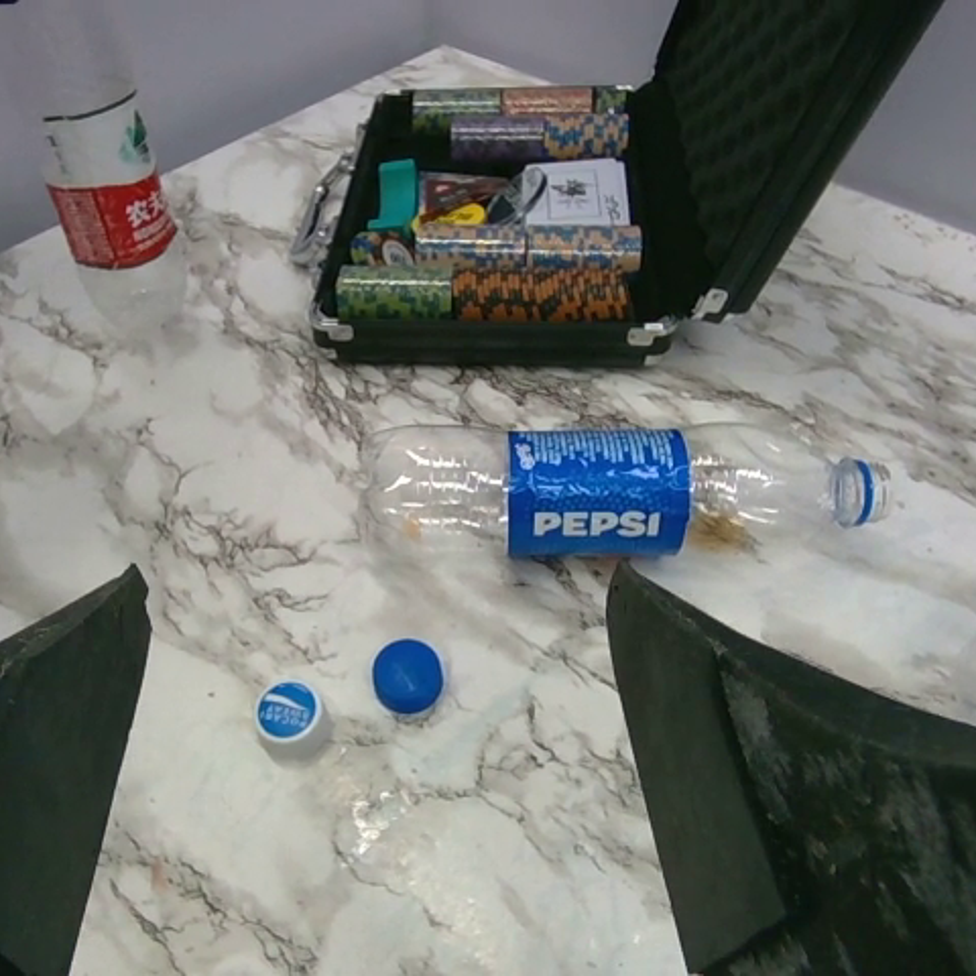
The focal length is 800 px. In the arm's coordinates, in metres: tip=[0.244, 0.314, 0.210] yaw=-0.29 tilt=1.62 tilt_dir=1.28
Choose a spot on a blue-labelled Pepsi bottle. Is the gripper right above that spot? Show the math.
Blue-labelled Pepsi bottle: at (596, 491)
Where the gripper would land: (425, 904)
Error right in the image: about 0.079 m
Error up in the image: about 0.144 m
Image right, in the arm's axes = (cos(yaw), sin(yaw)) = (cos(-0.29), sin(-0.29)) = (0.958, -0.286)
Image up, in the arm's axes = (-sin(yaw), cos(yaw)) = (0.286, 0.958)
Move = error right * image right + error up * image up = 0.079 * (0.958, -0.286) + 0.144 * (0.286, 0.958) = (0.117, 0.115) m
Goal = tip + move = (0.244, 0.314) + (0.117, 0.115) = (0.361, 0.429) m
Distance to move = sqrt(0.117^2 + 0.115^2) = 0.164 m
Lined up (within 0.02 m)? 0.164 >= 0.02, so no
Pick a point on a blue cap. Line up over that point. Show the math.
Blue cap: at (407, 676)
Where the gripper would land: (425, 904)
Error right in the image: about -0.005 m
Error up in the image: about 0.085 m
Image right, in the arm's axes = (cos(yaw), sin(yaw)) = (cos(-0.29), sin(-0.29)) = (0.958, -0.286)
Image up, in the arm's axes = (-sin(yaw), cos(yaw)) = (0.286, 0.958)
Move = error right * image right + error up * image up = -0.005 * (0.958, -0.286) + 0.085 * (0.286, 0.958) = (0.020, 0.083) m
Goal = tip + move = (0.244, 0.314) + (0.020, 0.083) = (0.264, 0.397) m
Distance to move = sqrt(0.020^2 + 0.083^2) = 0.085 m
Lined up before moving (within 0.02 m)? 0.085 >= 0.02, so no
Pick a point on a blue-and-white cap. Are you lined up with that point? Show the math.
Blue-and-white cap: at (289, 716)
Where the gripper would land: (425, 904)
Error right in the image: about -0.053 m
Error up in the image: about 0.068 m
Image right, in the arm's axes = (cos(yaw), sin(yaw)) = (cos(-0.29), sin(-0.29)) = (0.958, -0.286)
Image up, in the arm's axes = (-sin(yaw), cos(yaw)) = (0.286, 0.958)
Move = error right * image right + error up * image up = -0.053 * (0.958, -0.286) + 0.068 * (0.286, 0.958) = (-0.031, 0.080) m
Goal = tip + move = (0.244, 0.314) + (-0.031, 0.080) = (0.213, 0.394) m
Distance to move = sqrt((-0.031)^2 + 0.080^2) = 0.086 m
Lined up (within 0.02 m)? 0.086 >= 0.02, so no
